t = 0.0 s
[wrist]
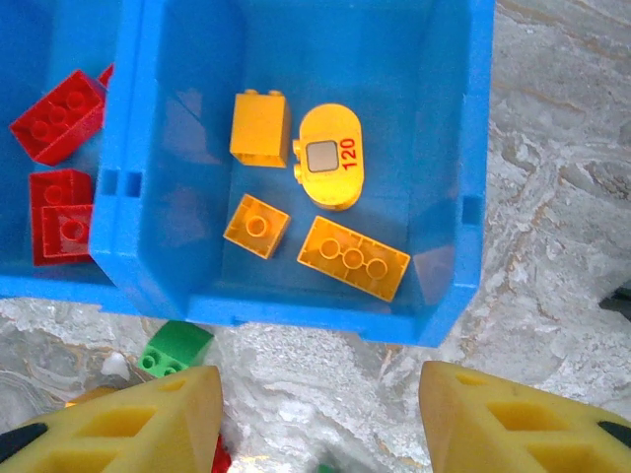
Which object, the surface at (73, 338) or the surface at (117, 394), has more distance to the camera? The surface at (73, 338)
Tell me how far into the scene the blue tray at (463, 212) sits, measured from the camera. 0.154 m
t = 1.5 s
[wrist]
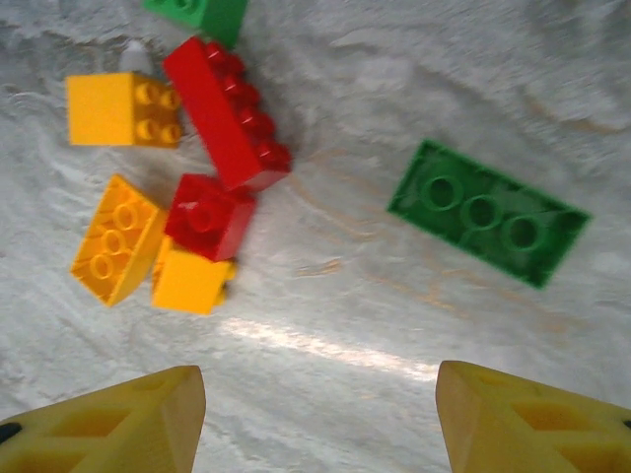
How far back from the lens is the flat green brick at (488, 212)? 0.143 m
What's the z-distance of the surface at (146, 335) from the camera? 0.225 m
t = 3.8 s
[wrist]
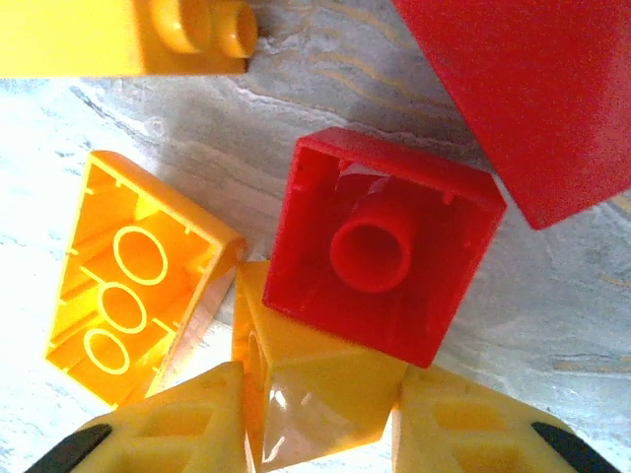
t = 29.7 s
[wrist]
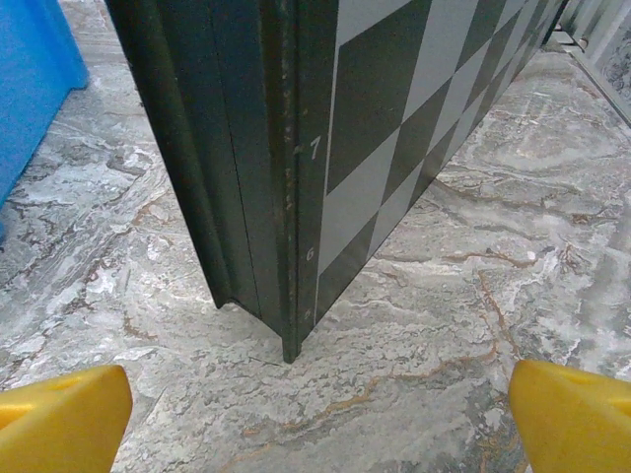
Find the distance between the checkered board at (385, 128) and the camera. 0.110 m
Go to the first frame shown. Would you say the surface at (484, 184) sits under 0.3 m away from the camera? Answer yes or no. Yes
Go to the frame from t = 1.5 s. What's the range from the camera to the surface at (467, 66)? 0.155 m
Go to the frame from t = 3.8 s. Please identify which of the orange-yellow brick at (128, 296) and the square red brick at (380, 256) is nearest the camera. The square red brick
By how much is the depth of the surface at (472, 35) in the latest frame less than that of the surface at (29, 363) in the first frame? 0.144 m
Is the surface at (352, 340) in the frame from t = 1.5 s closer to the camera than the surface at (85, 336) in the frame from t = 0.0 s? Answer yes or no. Yes
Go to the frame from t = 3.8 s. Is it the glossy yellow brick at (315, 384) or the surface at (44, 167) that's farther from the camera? The surface at (44, 167)
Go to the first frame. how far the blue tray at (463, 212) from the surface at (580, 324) 0.165 m
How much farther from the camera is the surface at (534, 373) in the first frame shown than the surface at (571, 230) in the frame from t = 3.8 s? 0.179 m
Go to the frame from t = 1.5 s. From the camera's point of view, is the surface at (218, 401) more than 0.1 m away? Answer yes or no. Yes
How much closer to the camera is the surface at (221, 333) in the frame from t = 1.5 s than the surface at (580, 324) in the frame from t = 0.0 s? 0.043 m
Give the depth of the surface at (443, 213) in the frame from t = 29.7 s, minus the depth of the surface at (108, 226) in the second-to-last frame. 0.120 m
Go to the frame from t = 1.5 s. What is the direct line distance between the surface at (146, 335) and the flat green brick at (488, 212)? 0.196 m
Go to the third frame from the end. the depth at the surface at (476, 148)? 0.158 m
